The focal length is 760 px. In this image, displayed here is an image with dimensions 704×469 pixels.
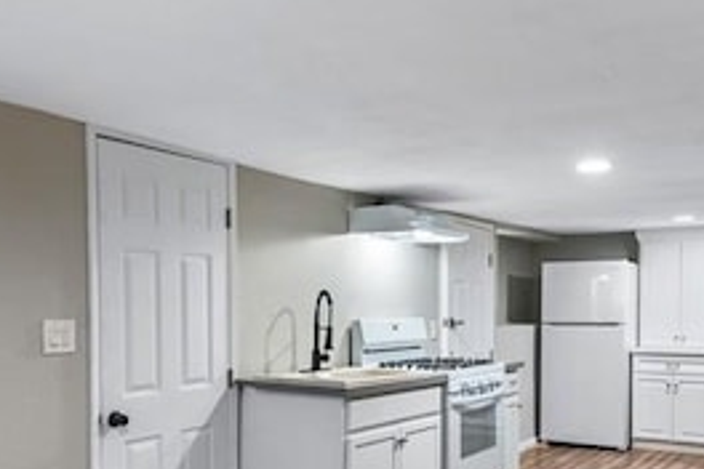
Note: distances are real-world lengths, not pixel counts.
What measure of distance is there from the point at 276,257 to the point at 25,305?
5.12ft

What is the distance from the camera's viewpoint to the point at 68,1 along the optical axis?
2.12 m

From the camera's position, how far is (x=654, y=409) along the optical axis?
6.89 m

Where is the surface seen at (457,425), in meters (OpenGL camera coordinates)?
(0.66, -1.19, -4.54)

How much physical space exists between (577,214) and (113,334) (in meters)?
4.01

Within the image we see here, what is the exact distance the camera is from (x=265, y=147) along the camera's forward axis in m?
3.79

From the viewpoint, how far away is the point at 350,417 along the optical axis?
12.1 feet

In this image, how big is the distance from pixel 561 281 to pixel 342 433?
4292 mm

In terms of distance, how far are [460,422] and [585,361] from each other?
9.99 feet

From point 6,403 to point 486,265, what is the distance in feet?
13.9

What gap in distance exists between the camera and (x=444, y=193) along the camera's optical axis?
5081 mm

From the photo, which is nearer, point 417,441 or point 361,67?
point 361,67

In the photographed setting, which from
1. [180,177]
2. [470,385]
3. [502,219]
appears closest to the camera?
[180,177]

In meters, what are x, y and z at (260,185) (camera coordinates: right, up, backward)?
(-0.50, 0.25, -4.32)

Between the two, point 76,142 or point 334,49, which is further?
point 76,142

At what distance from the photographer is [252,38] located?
233 centimetres

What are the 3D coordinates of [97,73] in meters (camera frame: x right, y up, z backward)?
(-0.85, 0.53, -2.73)

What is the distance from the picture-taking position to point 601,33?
2205 mm

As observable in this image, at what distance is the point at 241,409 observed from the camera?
4.05m

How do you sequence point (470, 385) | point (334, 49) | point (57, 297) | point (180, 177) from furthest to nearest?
1. point (470, 385)
2. point (180, 177)
3. point (57, 297)
4. point (334, 49)

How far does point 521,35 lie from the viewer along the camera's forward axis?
7.38 ft

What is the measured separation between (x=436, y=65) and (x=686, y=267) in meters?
5.48

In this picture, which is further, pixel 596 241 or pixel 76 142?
pixel 596 241
